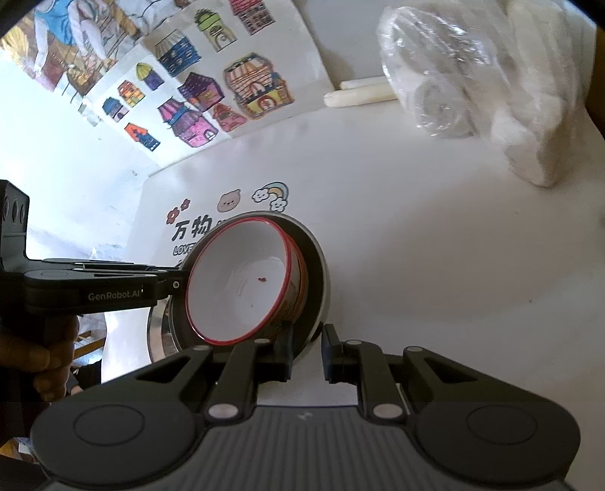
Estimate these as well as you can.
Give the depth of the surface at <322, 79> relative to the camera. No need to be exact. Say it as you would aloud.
Twelve inches

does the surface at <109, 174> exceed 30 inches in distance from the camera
No

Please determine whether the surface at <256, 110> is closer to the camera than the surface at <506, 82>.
No

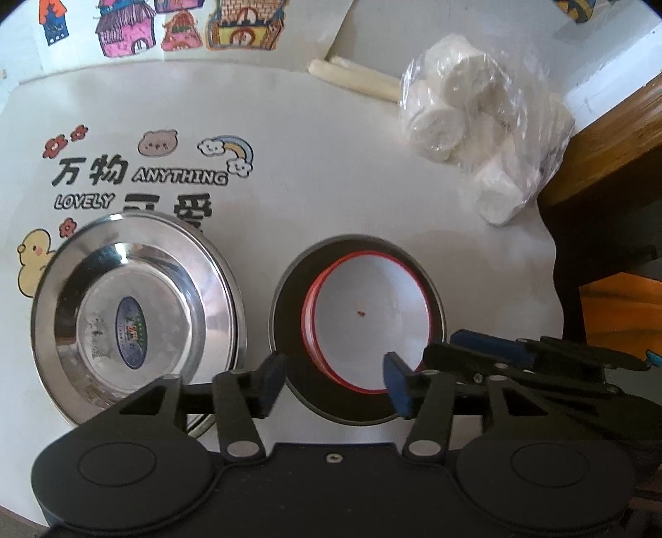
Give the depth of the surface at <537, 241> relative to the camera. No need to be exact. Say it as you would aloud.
Fourteen inches

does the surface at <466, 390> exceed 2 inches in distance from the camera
Yes

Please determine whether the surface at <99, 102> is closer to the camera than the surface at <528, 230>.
Yes

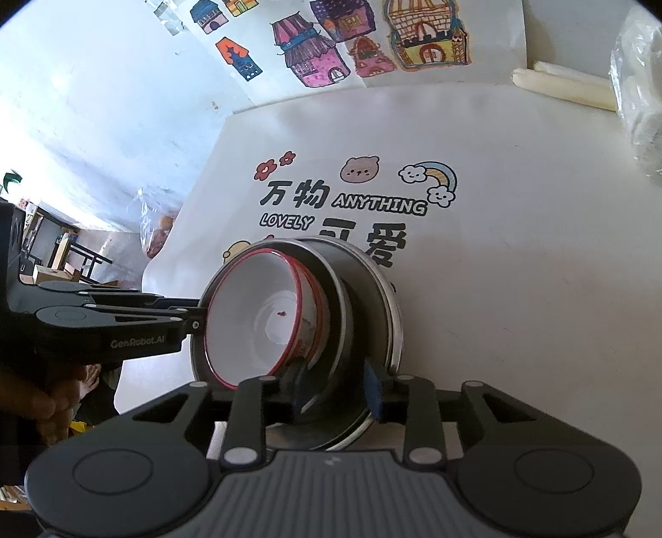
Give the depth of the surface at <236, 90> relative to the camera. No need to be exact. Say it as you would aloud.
Sixteen inches

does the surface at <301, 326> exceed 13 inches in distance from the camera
No

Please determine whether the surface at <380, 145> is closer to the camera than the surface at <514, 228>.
No

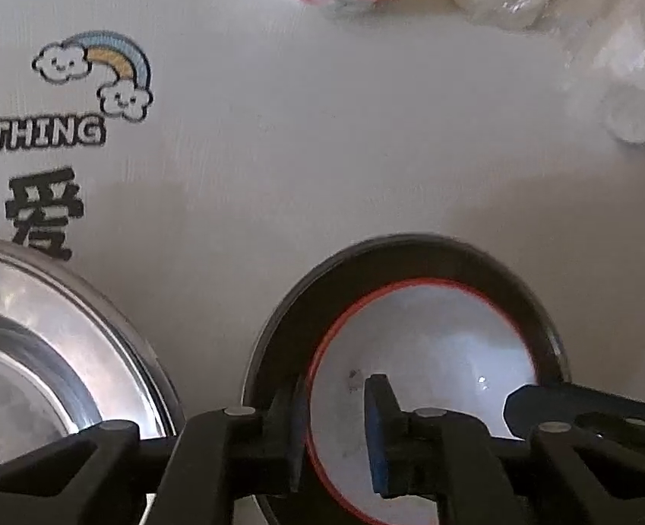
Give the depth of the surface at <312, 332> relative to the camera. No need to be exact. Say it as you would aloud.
Seven inches

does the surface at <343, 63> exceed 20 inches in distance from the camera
No

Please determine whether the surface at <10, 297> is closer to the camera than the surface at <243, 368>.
Yes

